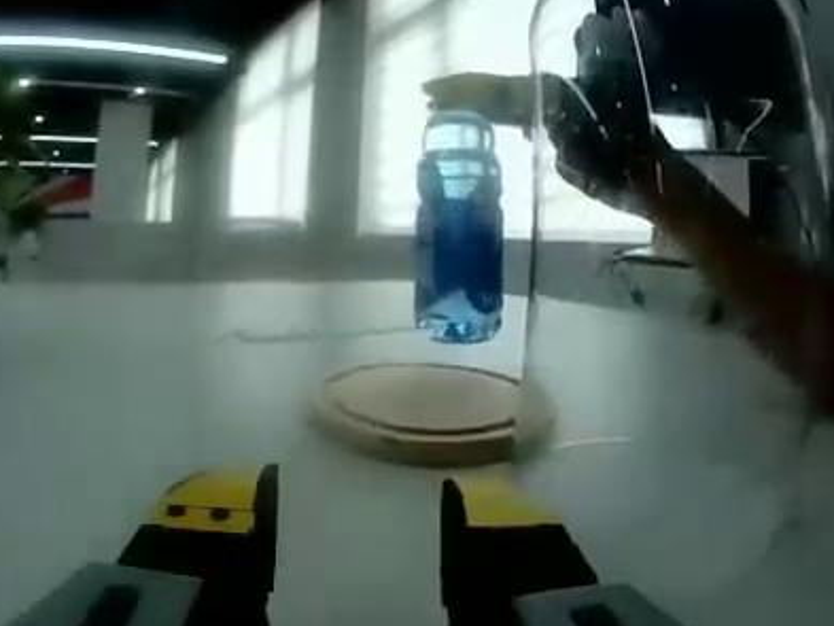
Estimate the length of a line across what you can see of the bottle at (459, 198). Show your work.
Real size ~ 17.3 cm
Edges: (459, 111), (459, 342)
Size in the image = 342 - 111 = 231 px
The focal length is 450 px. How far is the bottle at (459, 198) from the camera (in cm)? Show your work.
Depth = focal length * real size / size in the image = 450 * 17.3 / 231 = 33.7 cm
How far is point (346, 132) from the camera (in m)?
2.753
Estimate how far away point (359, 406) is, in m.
0.286
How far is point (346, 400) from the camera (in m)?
0.296
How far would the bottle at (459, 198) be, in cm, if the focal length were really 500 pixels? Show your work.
Depth = focal length * real size / size in the image = 500 * 17.3 / 231 = 37.4 cm
